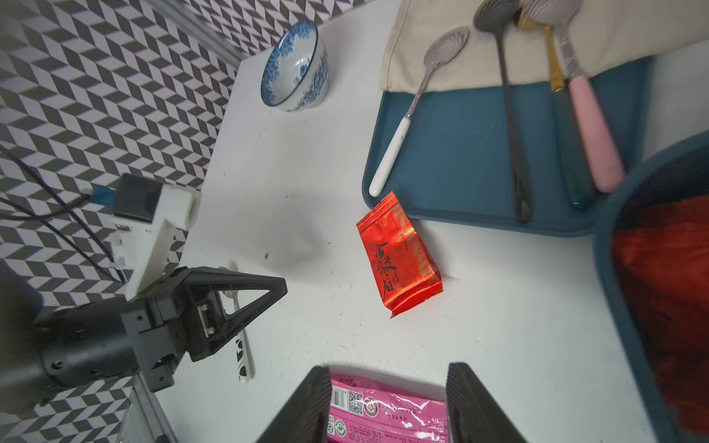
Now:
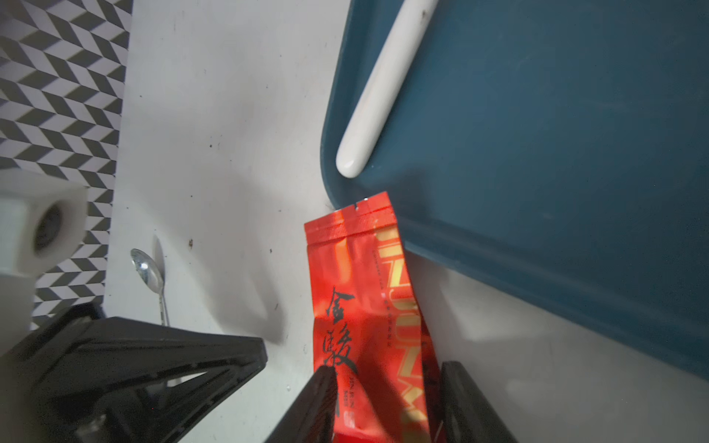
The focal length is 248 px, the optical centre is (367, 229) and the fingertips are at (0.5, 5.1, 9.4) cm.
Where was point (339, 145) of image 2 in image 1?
[370, 183]
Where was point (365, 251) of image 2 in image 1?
[388, 220]
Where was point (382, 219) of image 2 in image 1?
[392, 203]
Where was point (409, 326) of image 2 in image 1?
[412, 238]
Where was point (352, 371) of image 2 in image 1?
[394, 270]
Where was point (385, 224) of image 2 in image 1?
[394, 204]
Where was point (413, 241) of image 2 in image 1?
[410, 213]
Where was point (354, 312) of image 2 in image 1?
[388, 248]
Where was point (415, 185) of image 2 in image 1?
[405, 195]
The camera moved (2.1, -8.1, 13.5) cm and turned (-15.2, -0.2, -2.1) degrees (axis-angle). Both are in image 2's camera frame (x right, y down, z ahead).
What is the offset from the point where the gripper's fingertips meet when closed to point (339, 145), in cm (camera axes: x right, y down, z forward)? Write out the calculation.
Same point in image 1: (370, 183)
Lens distortion: small
With the camera's turn undone = (370, 183) rotated by (15.2, 0.2, 2.1) degrees = (374, 110)
Shift in x = 374 − 339 = 35 px
Pixels from centre = 374 − 367 = 7 px
Depth = (focal length × move right − pixels from centre × move ahead) ÷ shift = (248 × 2.1 − 7 × 13.5) ÷ 35 = (520.8 − 94.5) ÷ 35 = 426.3 ÷ 35 = 12.2 cm
Right of the camera ≈ -1.3 cm
Down from the camera ≈ -3.9 cm
Offset = (right, down, depth) − fingertips = (-1.3, -3.9, 12.2) − (0.5, 5.1, 9.4) = (-1.8, -9.0, 2.8) cm
If I closed now, would that point be between the fingertips? no
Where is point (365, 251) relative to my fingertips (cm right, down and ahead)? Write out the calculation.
Same point in image 1: (388, 220)
Lens distortion: small
With the camera's turn undone = (388, 220) rotated by (15.2, 0.2, 2.1) degrees = (391, 153)
Shift in y = 153 − 251 = -98 px
Pixels from centre = 153 − 229 = -76 px
Depth = (focal length × move down − pixels from centre × move ahead) ÷ shift = (248 × (-8.1) − (-76) × 13.5) ÷ (-98) = (-2008.8 − (-1026)) ÷ (-98) = -982.8 ÷ (-98) = 10.0 cm
Right of the camera = (x − centre x) × depth ÷ focal length = (365 − 367) × 10.0 ÷ 248 = -0.1 cm
Down from the camera = (y − centre y) × depth ÷ focal length = (251 − 229) × 10.0 ÷ 248 = 0.9 cm
Offset = (right, down, depth) − fingertips = (-0.1, 0.9, 10.0) − (0.5, 5.1, 9.4) = (-0.6, -4.2, 0.6) cm
If I closed now, would that point be between the fingertips? no
